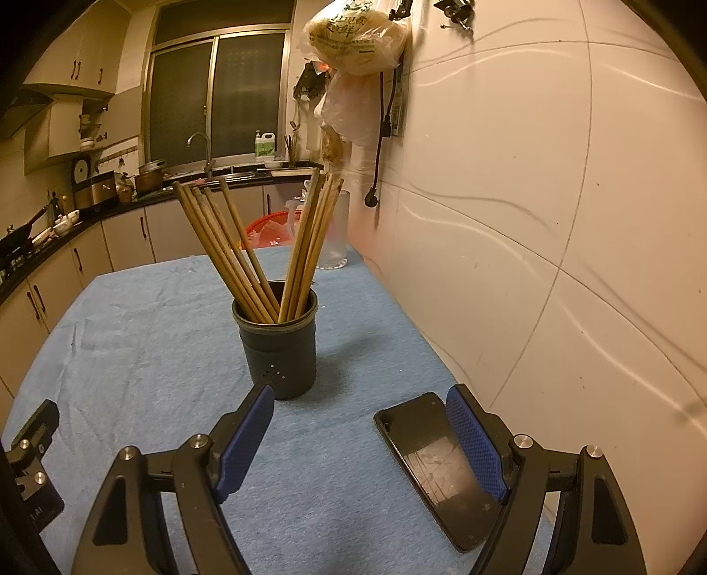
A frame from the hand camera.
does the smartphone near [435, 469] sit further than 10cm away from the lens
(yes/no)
yes
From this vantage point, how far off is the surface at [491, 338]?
From the viewpoint of this photo, the surface at [491, 338] is 37.5cm away.
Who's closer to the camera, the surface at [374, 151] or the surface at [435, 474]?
Of the two, the surface at [374, 151] and the surface at [435, 474], the one nearest the camera is the surface at [435, 474].
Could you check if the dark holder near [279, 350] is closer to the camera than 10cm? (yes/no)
no
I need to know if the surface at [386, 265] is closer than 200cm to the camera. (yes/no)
yes
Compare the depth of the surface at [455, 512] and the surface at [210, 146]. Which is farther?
Out of the surface at [455, 512] and the surface at [210, 146], the one further from the camera is the surface at [210, 146].
